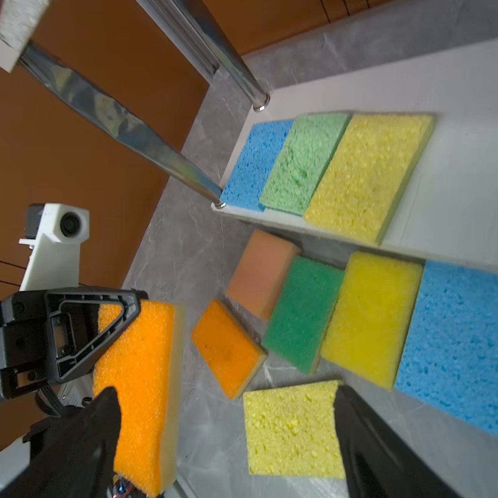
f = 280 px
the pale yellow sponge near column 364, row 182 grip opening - 8 centimeters.
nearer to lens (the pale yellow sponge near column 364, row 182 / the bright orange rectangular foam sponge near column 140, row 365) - The bright orange rectangular foam sponge.
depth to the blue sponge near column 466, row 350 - 23 centimeters.
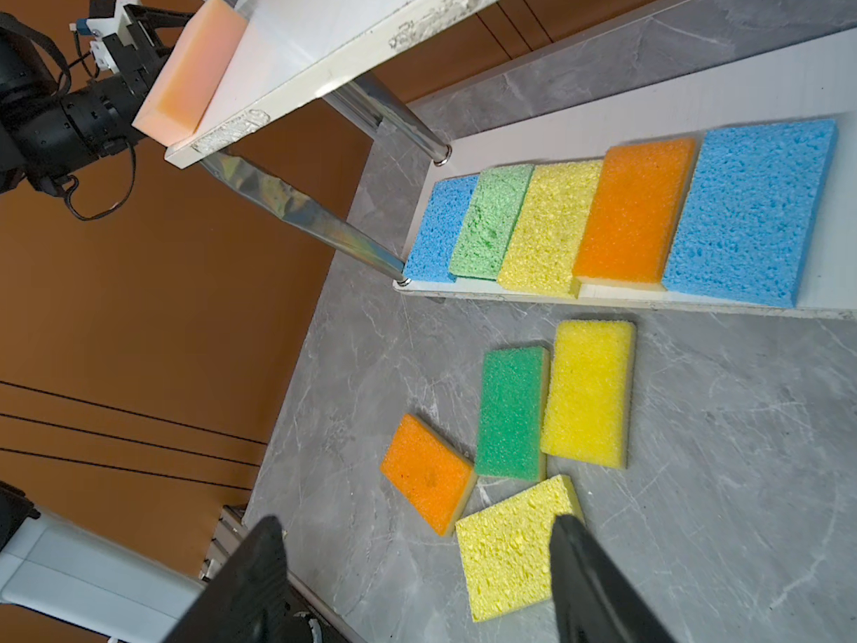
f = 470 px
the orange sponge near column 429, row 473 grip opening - 7 centimeters.
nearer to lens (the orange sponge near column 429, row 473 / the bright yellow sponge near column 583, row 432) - The bright yellow sponge.
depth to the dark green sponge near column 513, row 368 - 48 centimeters.
